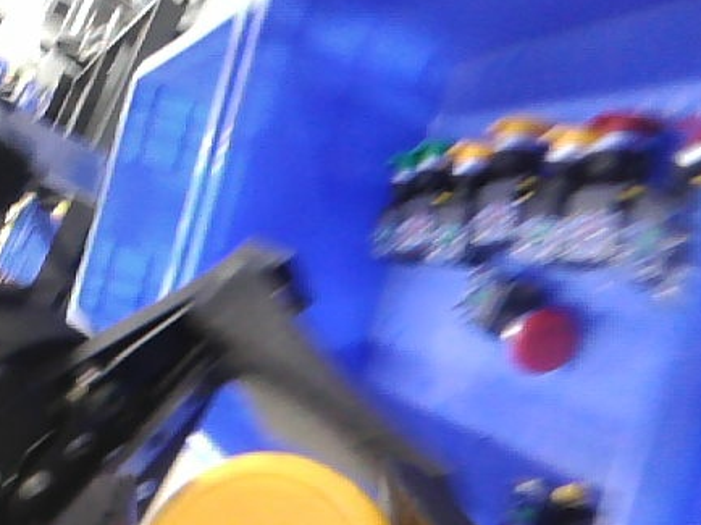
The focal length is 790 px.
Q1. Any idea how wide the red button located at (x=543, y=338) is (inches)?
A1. about 1.4 inches

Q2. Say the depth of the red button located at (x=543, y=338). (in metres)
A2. about 0.404 metres

